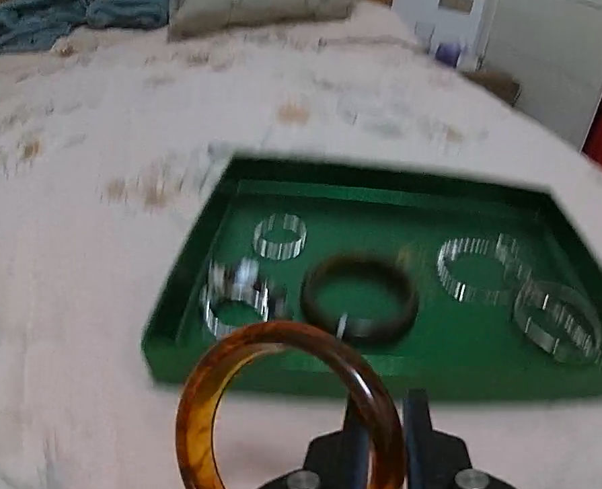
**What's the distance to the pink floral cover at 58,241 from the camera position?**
about 30.3 centimeters

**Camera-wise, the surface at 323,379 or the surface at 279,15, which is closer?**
the surface at 323,379

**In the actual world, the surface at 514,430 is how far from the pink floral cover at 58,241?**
about 35.5 centimeters

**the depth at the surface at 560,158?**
about 50.6 centimeters

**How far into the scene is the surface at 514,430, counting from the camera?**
about 18.4 centimeters

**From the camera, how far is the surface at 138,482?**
about 16.0 centimeters

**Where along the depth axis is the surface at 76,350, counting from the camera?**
about 21.9 centimeters

